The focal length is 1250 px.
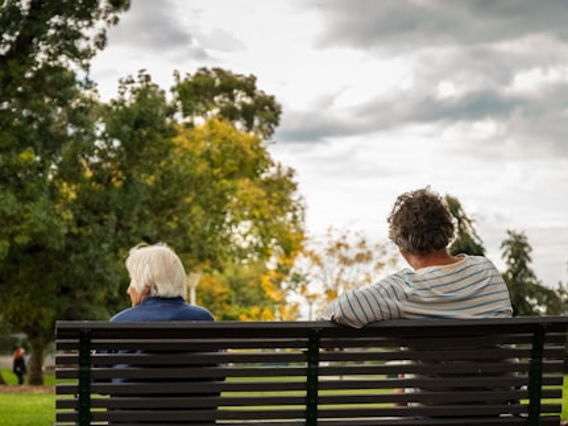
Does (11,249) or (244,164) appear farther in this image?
(244,164)

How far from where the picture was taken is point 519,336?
6696 mm

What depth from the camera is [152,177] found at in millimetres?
34928

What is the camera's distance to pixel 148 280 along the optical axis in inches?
282

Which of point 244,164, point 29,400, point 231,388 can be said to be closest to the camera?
point 231,388

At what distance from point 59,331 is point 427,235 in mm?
2036

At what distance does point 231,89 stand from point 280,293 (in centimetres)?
2050

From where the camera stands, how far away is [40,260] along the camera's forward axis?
108 ft

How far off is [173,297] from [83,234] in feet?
83.7

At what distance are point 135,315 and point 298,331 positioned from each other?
1.08 m

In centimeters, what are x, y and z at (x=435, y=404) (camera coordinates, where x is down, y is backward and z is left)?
(102, -664, -81)

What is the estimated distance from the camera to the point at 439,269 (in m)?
6.81

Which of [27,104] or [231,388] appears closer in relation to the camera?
[231,388]

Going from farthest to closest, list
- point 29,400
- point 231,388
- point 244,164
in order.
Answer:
point 244,164, point 29,400, point 231,388

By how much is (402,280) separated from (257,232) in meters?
47.5

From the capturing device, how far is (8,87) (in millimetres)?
30359

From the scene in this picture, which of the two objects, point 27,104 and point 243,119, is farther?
point 243,119

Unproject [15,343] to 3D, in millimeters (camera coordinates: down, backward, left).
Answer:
(8007, -76205, 16534)

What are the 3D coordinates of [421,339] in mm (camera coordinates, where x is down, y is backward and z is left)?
(670, -6618, -725)

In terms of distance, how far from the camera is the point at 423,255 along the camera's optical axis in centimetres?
686

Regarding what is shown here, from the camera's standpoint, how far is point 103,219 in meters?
33.2

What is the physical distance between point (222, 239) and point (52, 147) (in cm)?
1335

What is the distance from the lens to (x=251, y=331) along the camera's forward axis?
20.9 ft
